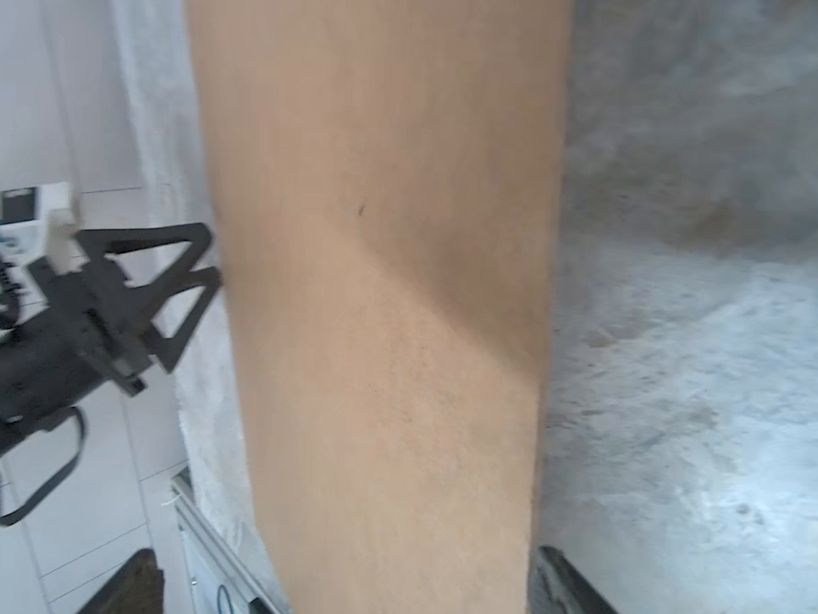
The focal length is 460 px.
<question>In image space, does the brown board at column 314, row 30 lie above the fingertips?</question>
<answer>Yes.</answer>
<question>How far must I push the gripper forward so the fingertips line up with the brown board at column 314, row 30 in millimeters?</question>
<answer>About 130 mm, forward only.</answer>
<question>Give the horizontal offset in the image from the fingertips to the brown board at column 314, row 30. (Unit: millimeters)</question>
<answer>Maybe 9 mm to the left.</answer>
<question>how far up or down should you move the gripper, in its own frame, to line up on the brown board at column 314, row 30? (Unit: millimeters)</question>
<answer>Move 96 mm up.</answer>
